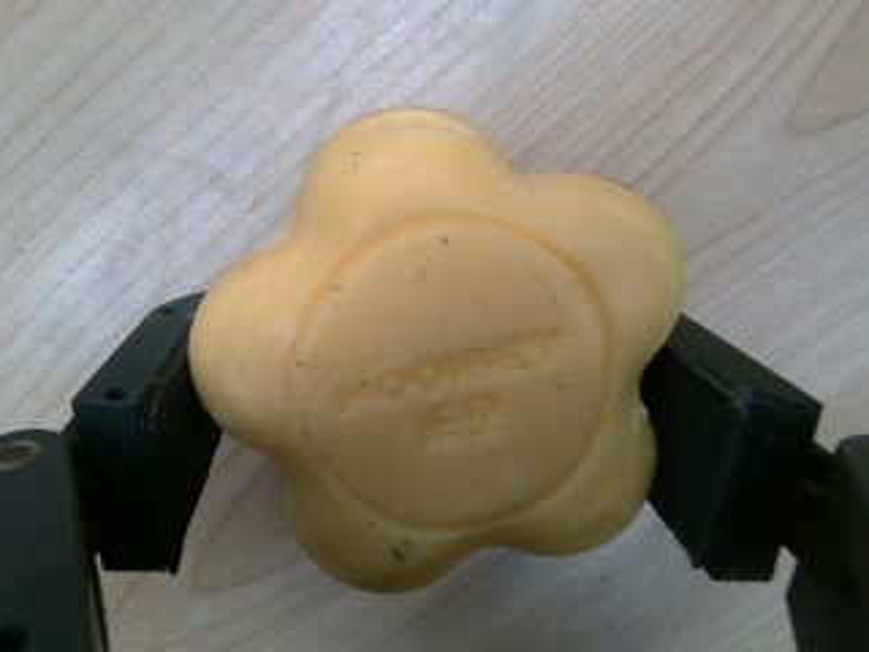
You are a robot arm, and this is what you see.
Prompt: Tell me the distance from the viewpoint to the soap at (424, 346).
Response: Depth: 6.2 centimetres.

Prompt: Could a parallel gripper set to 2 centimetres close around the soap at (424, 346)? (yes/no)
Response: No.

